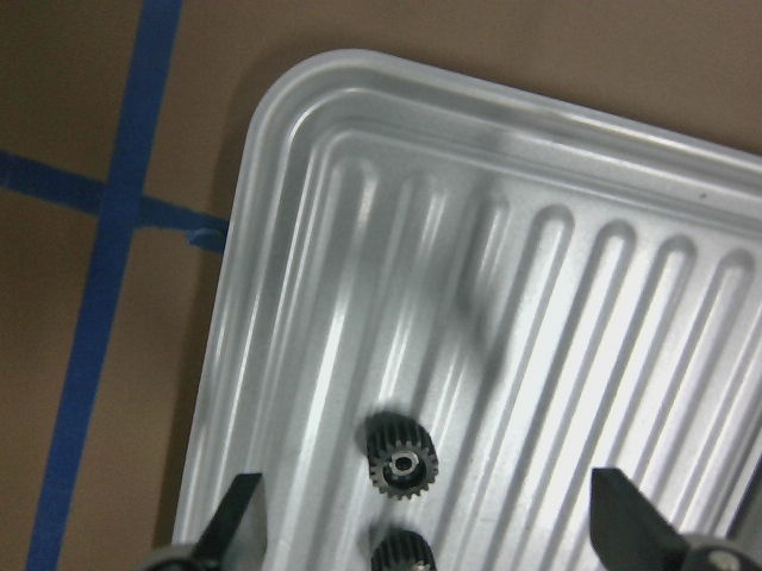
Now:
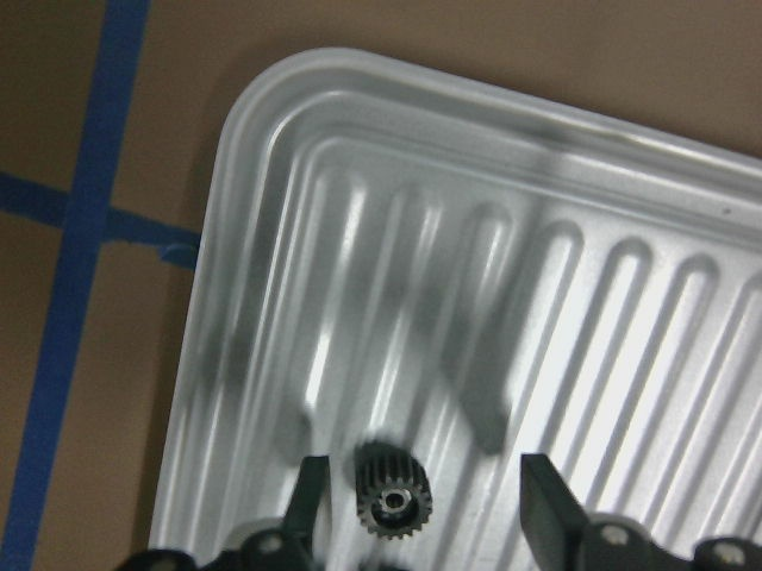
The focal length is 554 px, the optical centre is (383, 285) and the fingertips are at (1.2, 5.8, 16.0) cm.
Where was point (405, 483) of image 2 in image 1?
[413, 447]
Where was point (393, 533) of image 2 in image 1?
[403, 493]
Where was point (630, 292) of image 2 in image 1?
[616, 270]
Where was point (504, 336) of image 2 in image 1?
[502, 311]
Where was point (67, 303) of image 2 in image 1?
[102, 286]
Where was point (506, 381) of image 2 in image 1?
[505, 353]
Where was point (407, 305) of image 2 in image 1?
[415, 283]
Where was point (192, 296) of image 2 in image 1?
[220, 278]
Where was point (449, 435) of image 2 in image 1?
[452, 404]
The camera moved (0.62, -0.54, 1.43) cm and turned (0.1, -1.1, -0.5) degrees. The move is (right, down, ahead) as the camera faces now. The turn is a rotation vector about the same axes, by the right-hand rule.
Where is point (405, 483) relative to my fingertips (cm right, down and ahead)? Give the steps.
Same point in image 1: (413, 447)
Lens distortion: small
Without the rotation = (413, 447) rotated by (-0.1, 1.1, 0.5) degrees = (422, 449)
Disparity in y = 449 - 483 = -34 px
Pixels from centre = 449 - 285 = 164 px
Depth = (focal length × move down - pixels from centre × move ahead) / disparity = (554 × (-0.54) - 164 × 1.43) / (-34) = (-299.16 - 234.52) / (-34) = -533.68 / (-34) = 15.7 cm
Right of the camera = (x - centre x) × depth / focal length = (405 - 383) × 15.7 / 554 = 0.6 cm
Down from the camera = (y - centre y) × depth / focal length = (483 - 285) × 15.7 / 554 = 5.6 cm
From the fingertips = (right, down, depth) - fingertips = (0.6, 5.6, 15.7) - (1.2, 5.8, 16.0) = (-0.6, -0.2, -0.3) cm
Between the fingers? yes
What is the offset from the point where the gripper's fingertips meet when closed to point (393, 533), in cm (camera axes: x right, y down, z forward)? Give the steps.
Same point in image 1: (403, 493)
Lens distortion: small
Without the rotation = (403, 493) rotated by (-0.1, 1.1, 0.5) degrees = (412, 494)
Disparity in y = 494 - 533 = -39 px
Pixels from centre = 494 - 285 = 209 px
Depth = (focal length × move down - pixels from centre × move ahead) / disparity = (554 × (-0.54) - 209 × 1.43) / (-39) = (-299.16 - 298.87) / (-39) = -598.03 / (-39) = 15.3 cm
Right of the camera = (x - centre x) × depth / focal length = (393 - 383) × 15.3 / 554 = 0.3 cm
Down from the camera = (y - centre y) × depth / focal length = (533 - 285) × 15.3 / 554 = 6.8 cm
From the fingertips = (right, down, depth) - fingertips = (0.3, 6.8, 15.3) - (1.2, 5.8, 16.0) = (-0.9, 1.0, -0.7) cm
Between the fingers? yes
